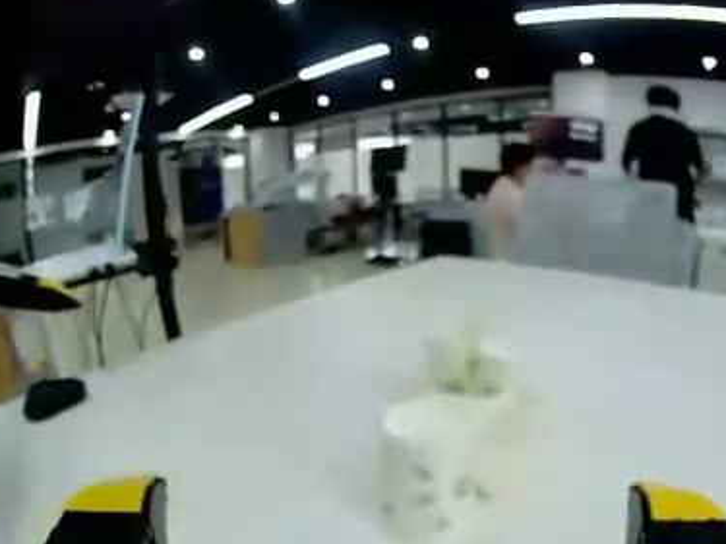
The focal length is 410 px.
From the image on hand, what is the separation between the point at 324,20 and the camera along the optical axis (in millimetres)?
3649

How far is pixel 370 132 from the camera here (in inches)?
231.02

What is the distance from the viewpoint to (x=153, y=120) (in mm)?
665

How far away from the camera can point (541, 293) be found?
2.617ft

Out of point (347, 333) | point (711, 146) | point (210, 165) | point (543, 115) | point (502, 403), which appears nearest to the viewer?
point (502, 403)

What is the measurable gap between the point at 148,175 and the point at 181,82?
16.534 ft

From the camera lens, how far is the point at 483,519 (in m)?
0.235

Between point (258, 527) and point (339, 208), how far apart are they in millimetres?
5853

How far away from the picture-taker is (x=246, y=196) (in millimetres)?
5858

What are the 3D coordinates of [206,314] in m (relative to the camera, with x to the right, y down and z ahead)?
(-1.410, 0.361, 3.489)

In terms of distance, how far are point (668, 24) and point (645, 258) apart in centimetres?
409.9

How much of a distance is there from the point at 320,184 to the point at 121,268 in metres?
5.406

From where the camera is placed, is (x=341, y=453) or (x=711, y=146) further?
(x=711, y=146)

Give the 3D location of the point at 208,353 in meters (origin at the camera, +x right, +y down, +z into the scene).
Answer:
(-0.232, 0.117, 0.574)

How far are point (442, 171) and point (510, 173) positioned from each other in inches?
145.16

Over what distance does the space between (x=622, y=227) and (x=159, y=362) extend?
106.4cm

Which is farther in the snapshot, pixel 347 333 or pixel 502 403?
pixel 347 333

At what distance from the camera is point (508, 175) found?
7.467ft

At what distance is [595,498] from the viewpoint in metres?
0.233

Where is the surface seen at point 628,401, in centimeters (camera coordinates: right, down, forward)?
(28.2, 13.4, 35.7)

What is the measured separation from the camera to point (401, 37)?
4164 millimetres

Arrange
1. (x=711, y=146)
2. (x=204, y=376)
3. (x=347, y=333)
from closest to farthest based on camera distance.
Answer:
(x=204, y=376)
(x=347, y=333)
(x=711, y=146)

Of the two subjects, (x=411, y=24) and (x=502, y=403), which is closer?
(x=502, y=403)
